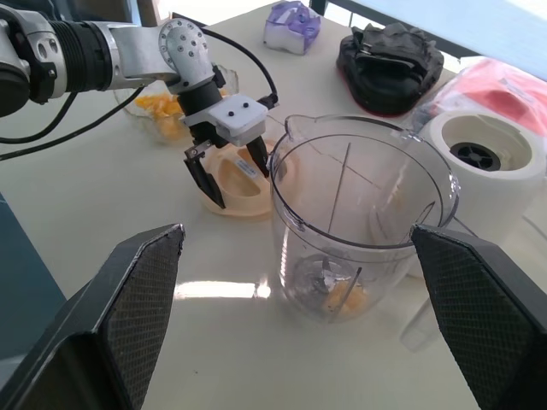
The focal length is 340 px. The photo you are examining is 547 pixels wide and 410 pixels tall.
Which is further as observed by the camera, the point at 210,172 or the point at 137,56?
the point at 210,172

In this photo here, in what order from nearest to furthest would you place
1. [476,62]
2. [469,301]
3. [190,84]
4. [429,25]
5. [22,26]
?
1. [469,301]
2. [22,26]
3. [190,84]
4. [476,62]
5. [429,25]

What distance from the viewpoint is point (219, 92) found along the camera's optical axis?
36.0 centimetres

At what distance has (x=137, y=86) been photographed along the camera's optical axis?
0.326 m

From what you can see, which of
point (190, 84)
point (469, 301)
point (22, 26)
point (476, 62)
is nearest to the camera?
point (469, 301)

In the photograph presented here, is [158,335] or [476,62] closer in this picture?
[158,335]

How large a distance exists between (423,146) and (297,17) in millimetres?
593

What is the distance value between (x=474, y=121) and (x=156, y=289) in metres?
0.353

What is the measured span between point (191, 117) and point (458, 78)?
0.466 m

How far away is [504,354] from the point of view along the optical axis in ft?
0.204

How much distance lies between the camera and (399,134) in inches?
10.65

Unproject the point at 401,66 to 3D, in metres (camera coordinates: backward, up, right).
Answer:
(-0.568, 0.232, 0.221)

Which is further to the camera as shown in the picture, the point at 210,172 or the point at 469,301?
the point at 210,172

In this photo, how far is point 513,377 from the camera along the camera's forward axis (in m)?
0.060

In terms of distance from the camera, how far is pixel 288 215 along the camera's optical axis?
0.693 feet

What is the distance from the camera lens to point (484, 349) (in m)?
0.068

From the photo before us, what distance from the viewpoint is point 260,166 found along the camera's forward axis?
43.1 centimetres

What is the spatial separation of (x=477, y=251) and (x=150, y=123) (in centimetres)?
47.3

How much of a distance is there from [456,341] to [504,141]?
319 millimetres

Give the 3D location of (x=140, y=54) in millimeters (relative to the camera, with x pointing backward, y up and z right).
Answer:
(-307, 137, -120)

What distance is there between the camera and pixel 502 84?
527mm

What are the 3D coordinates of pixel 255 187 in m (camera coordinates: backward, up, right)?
(-0.427, 0.019, -0.019)
